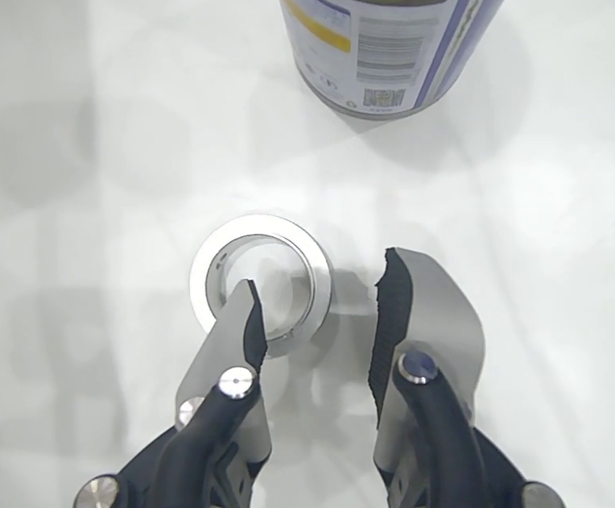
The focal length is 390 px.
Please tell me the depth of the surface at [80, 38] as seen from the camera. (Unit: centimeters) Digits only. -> 15.1
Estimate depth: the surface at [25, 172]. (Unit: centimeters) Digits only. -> 15.2
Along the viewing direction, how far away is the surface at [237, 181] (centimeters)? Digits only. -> 14.2
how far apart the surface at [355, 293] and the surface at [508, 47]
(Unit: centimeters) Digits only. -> 10.2
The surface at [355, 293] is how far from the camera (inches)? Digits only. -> 5.4
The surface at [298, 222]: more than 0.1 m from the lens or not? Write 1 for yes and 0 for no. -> 1
